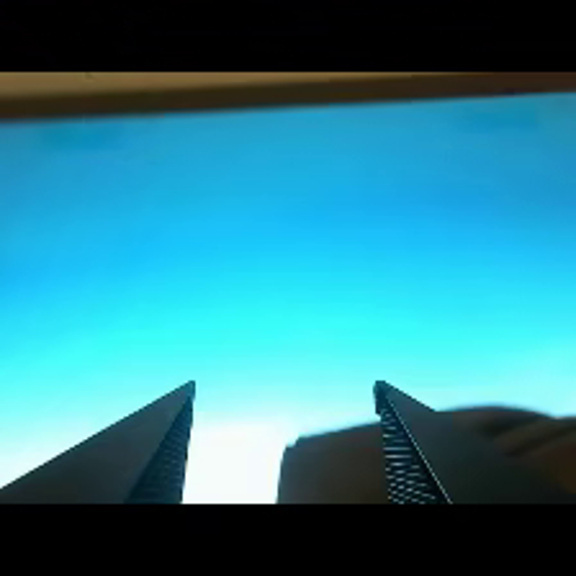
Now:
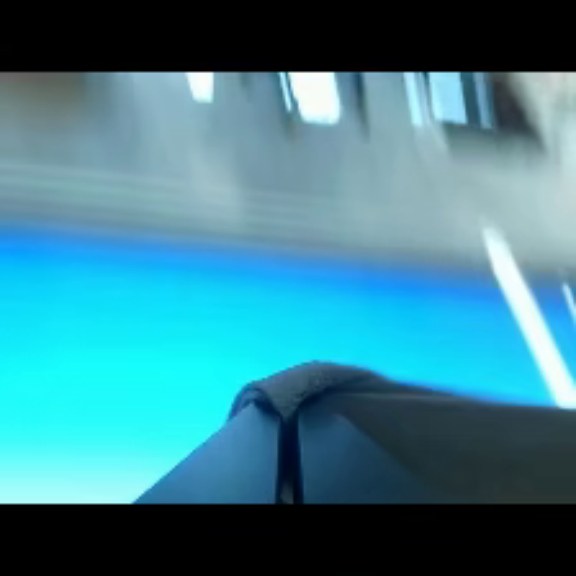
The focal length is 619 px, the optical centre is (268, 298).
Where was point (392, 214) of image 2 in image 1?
out of view
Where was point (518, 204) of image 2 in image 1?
out of view
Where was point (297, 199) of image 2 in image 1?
out of view
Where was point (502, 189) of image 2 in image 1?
out of view
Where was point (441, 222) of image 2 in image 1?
out of view
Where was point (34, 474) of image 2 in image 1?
out of view
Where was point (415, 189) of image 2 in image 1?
out of view
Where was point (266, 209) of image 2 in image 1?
out of view
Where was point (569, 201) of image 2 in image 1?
out of view
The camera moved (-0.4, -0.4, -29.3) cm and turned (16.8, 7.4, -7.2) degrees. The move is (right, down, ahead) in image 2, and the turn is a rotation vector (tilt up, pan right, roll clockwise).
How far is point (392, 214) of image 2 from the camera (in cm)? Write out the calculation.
Same point in image 1: out of view, so can't triangulate
Estimated depth: about 69.8 cm
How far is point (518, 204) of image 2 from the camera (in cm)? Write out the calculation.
Same point in image 1: out of view, so can't triangulate
Estimated depth: about 72.2 cm
